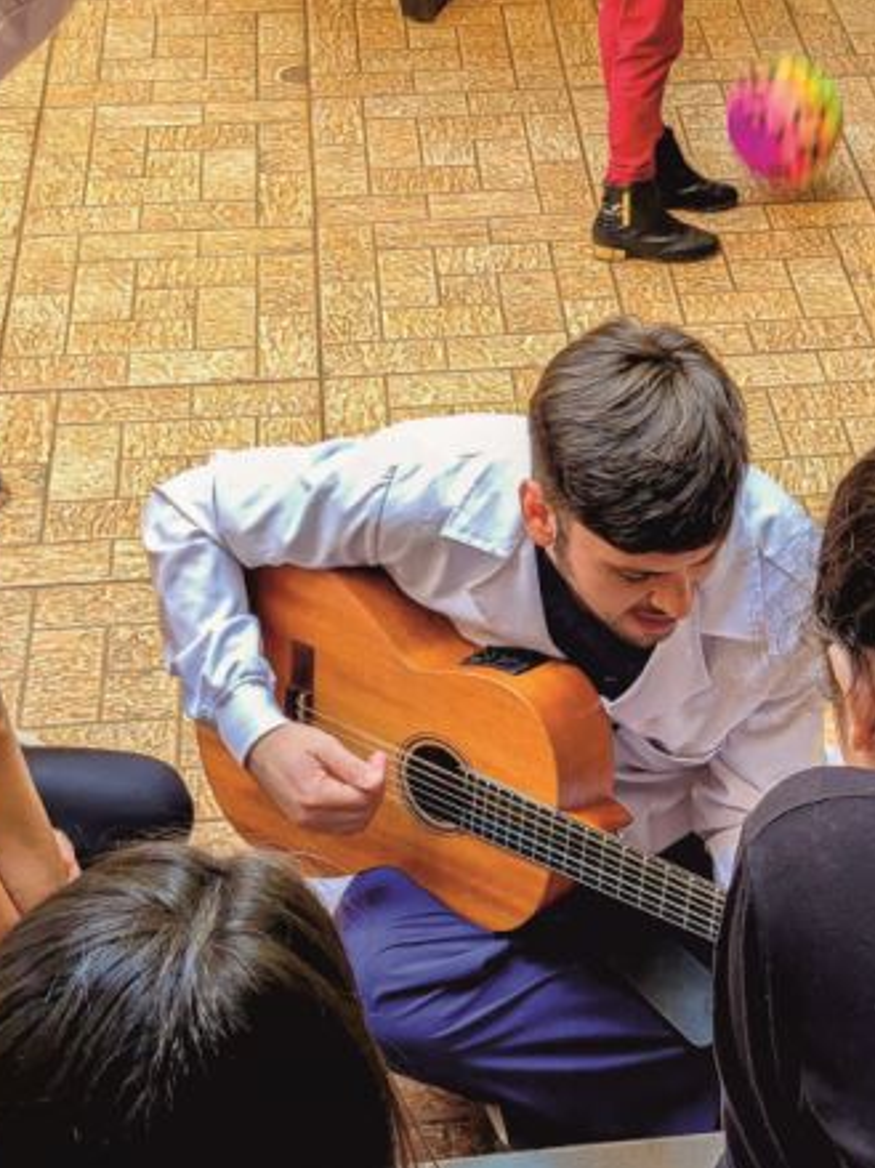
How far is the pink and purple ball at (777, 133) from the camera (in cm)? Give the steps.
Opposite edges: (784, 57), (784, 193)
True size ≈ 31.2 cm
Size in the image = 193 - 57 = 136 px
Focal length ≈ 2000 px
Depth = focal length * true size / size in the image = 2000 * 31.2 / 136 = 458.8 cm
